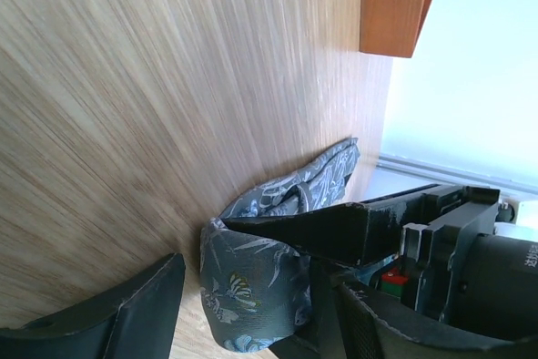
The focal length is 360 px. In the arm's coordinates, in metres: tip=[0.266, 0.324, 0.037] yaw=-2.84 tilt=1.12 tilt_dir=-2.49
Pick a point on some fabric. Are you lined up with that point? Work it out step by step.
Fabric: pixel (254, 277)
Spot straight below the gripper: (191, 244)
Offset right in the image ≈ -0.012 m (measured parallel to the ground, though from here the point appears right of the landing spot)
Offset up in the image ≈ 0.006 m (measured parallel to the ground, though from here the point appears below the landing spot)
Image right, in the arm's axes = (cos(yaw), sin(yaw)) = (cos(-2.84), sin(-2.84)) = (-0.955, -0.297)
Image up, in the arm's axes = (-sin(yaw), cos(yaw)) = (0.297, -0.955)
Move = offset right × image right + offset up × image up = -0.012 × (-0.955, -0.297) + 0.006 × (0.297, -0.955) = (0.013, -0.002) m
New position = tip + move = (0.266, 0.324) + (0.013, -0.002) = (0.279, 0.322) m
Length of the move = √(0.013² + (-0.002)²) = 0.013 m
Lined up (within 0.02 m)? 0.013 < 0.02, so yes
